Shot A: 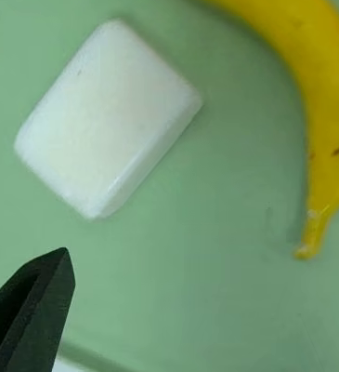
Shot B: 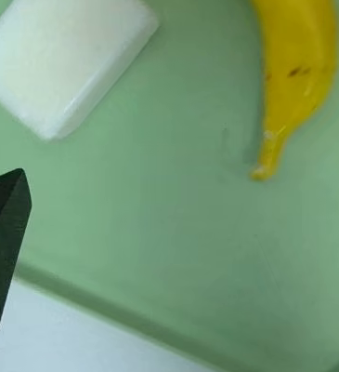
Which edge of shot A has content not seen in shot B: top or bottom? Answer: top
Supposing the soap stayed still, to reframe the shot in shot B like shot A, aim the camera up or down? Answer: up
